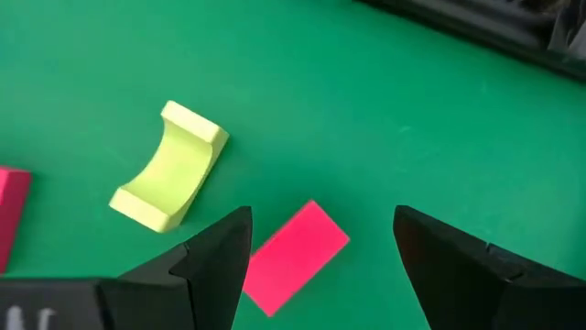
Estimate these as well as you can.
Question: If you edit the photo so the pink-red bar and the yellow-green arch block at (171, 167) trade places, would the pink-red bar then be on the left or right of the yellow-green arch block at (171, 167)?
A: right
B: left
Answer: B: left

Question: Which way should I push the pink-red bar to get it closer to the yellow-green arch block at (171, 167): left or right, from the camera's view?
A: right
B: left
Answer: B: left

